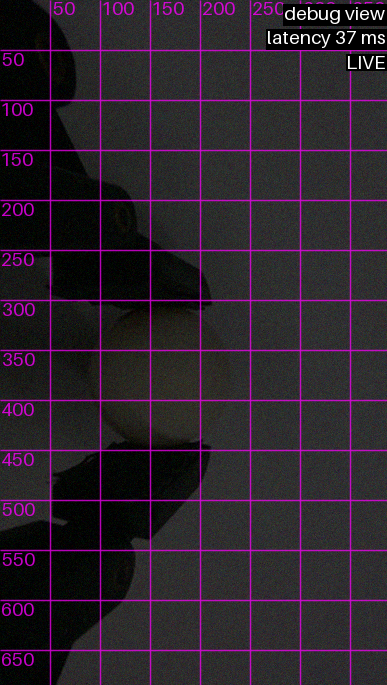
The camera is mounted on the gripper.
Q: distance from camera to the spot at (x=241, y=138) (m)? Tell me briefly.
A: 0.141 m.
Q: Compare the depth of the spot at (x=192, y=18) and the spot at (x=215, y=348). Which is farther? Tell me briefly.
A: The spot at (x=192, y=18) is further away.
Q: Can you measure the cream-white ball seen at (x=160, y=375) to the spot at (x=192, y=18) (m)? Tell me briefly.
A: Roughly 0.141 m in a straight line.
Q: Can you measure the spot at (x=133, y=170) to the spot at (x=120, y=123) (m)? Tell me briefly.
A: It's about 0.016 m.
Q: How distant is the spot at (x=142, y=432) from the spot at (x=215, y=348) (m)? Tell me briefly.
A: 0.026 m or so.
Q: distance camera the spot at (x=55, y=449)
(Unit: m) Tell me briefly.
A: 0.121 m, roughly.
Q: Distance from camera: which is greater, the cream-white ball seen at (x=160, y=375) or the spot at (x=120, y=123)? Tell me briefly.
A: I think the spot at (x=120, y=123).
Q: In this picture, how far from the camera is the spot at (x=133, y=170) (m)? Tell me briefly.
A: The depth is 0.126 m.
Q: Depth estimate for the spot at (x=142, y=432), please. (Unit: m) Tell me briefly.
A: Close to 0.081 m.
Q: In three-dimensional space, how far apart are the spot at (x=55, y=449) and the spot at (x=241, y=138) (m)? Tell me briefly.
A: Around 0.139 m, point to point.
